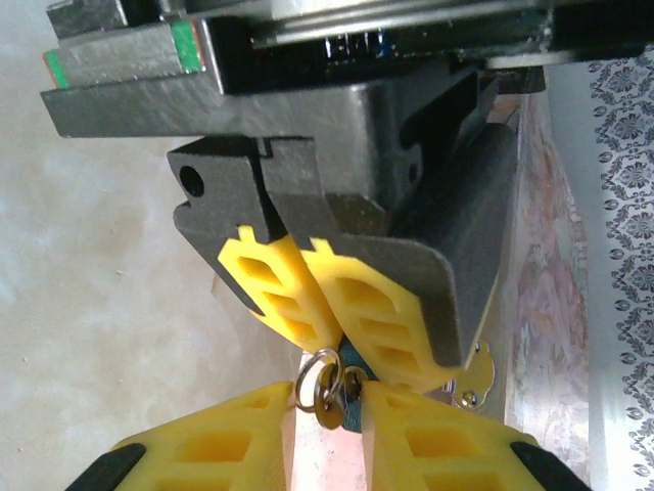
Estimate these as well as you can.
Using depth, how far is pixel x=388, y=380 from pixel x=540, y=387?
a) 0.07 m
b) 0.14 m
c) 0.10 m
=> b) 0.14 m
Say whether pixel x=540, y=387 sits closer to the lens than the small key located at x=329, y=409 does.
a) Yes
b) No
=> b) No
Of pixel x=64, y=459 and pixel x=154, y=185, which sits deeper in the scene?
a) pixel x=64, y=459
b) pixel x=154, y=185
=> b) pixel x=154, y=185
